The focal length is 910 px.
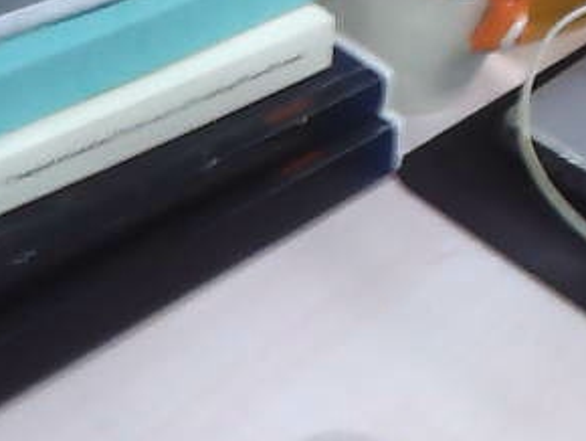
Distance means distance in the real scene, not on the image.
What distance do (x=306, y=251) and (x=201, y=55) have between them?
3.60 inches

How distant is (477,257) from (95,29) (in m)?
0.19

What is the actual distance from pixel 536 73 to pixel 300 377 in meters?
0.26

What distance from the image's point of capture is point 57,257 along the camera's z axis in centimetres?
30.2

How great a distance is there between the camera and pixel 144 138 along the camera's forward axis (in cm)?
33.2

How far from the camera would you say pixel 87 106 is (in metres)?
0.31

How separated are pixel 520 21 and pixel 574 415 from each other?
6.84 inches

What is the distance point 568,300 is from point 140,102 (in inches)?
7.56

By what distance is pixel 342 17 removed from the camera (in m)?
0.44

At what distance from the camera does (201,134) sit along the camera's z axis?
1.137ft

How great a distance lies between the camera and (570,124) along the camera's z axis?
433 millimetres

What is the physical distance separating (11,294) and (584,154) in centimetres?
26.0

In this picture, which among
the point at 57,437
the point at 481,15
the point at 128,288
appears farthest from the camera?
the point at 481,15

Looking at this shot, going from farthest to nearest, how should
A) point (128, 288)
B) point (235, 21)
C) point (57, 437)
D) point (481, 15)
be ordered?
point (481, 15)
point (235, 21)
point (128, 288)
point (57, 437)

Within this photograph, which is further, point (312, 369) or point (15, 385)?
point (312, 369)

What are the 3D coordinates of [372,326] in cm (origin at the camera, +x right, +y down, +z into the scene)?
(3.1, 4.1, 35.4)

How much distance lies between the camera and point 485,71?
503 mm

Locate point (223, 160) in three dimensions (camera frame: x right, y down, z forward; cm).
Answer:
(-2.6, -2.2, 34.5)

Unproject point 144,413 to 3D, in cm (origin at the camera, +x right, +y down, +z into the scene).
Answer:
(-5.1, 6.6, 30.9)

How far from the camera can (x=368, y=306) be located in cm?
36.2

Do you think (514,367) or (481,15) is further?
(481,15)

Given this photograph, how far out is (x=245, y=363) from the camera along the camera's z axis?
1.088 feet

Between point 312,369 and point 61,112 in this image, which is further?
point 312,369
